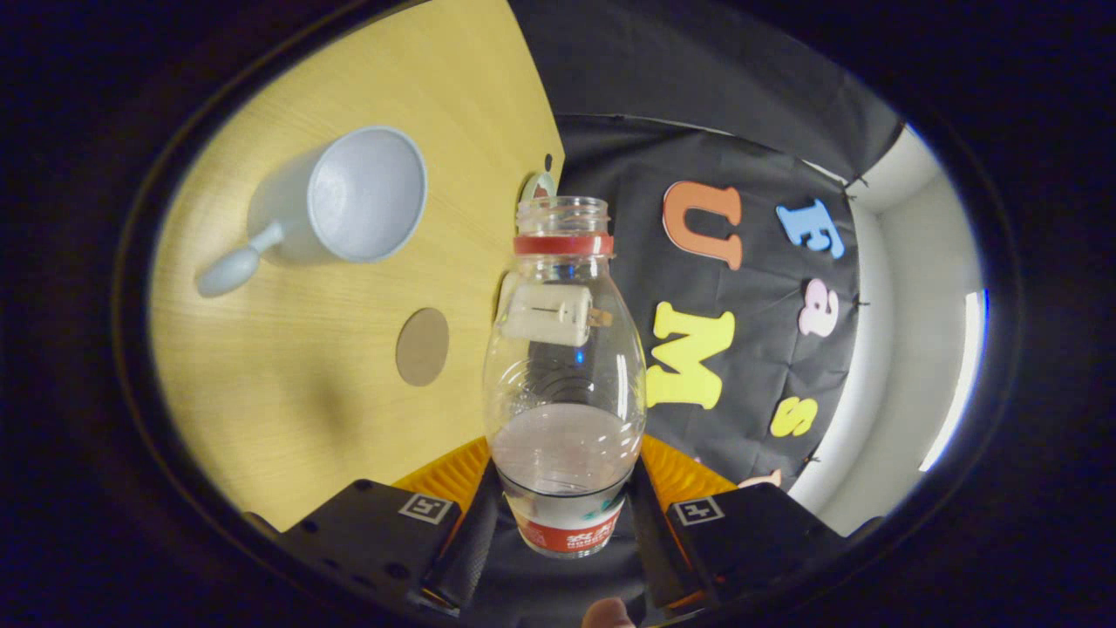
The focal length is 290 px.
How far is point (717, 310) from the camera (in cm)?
82.1
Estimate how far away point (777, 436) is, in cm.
83.7
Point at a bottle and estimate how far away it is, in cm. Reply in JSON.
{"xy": [563, 360], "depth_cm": 8.9}
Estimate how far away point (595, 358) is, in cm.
9.0
